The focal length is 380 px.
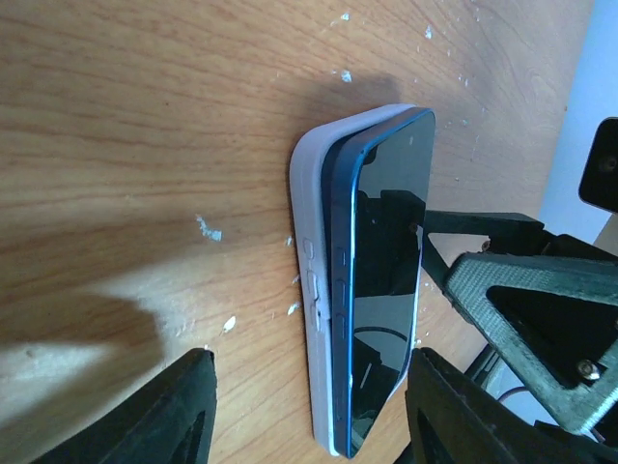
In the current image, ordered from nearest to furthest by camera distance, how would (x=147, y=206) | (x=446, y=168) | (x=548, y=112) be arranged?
(x=147, y=206) → (x=446, y=168) → (x=548, y=112)

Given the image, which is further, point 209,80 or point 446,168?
point 446,168

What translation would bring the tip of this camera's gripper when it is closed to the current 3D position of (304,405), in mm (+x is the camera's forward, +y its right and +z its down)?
(67, -2, 39)

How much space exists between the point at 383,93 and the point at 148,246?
11.1 cm

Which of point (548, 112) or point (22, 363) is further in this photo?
point (548, 112)

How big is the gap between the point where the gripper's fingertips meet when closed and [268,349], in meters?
0.041

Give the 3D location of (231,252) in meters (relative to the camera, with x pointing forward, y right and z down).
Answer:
(0.108, -0.021, 0.006)

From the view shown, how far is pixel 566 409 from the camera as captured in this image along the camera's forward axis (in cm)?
14.0

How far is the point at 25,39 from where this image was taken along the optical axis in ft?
0.201

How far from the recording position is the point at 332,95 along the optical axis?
0.415 ft

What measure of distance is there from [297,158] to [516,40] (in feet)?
0.854

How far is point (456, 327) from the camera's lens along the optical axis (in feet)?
1.139

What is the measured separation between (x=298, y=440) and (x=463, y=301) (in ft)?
0.307

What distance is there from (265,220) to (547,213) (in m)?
0.661

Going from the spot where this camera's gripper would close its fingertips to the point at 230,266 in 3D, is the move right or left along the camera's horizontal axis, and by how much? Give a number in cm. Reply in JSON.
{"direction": "left", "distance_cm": 2.3}

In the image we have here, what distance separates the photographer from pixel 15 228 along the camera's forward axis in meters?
0.066

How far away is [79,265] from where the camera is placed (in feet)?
0.250

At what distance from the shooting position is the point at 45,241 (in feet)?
0.231

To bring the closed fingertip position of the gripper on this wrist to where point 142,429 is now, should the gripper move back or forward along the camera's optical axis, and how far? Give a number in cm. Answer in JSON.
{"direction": "back", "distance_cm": 3.7}

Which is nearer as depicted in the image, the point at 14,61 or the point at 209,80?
the point at 14,61

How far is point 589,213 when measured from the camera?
0.595 metres

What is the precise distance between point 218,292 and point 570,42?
56.1 centimetres

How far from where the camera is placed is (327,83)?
123mm

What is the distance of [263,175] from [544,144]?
1.667ft

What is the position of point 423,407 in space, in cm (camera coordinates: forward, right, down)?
(8.0, 2.5, 3.7)

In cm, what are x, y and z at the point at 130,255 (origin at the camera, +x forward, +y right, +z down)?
(8.4, -3.9, 0.5)

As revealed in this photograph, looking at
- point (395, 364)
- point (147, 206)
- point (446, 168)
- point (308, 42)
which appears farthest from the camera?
point (446, 168)
